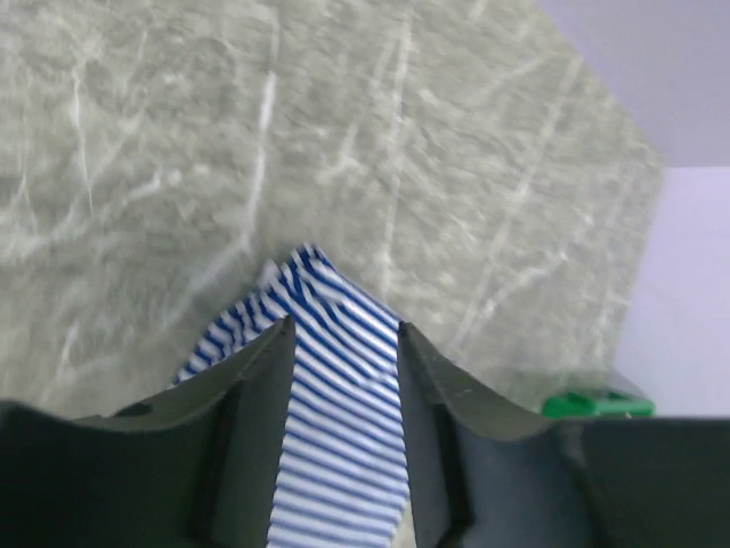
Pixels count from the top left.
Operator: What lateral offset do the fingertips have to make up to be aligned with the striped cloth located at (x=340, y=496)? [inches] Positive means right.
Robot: -0.5
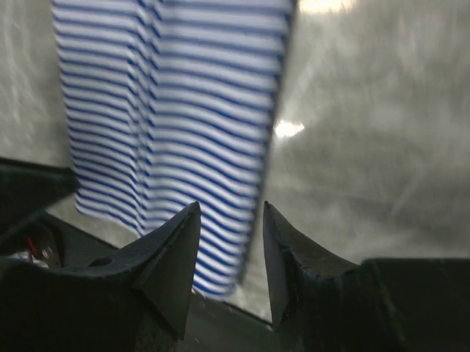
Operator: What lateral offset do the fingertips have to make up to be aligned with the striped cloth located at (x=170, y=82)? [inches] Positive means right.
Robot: -1.7
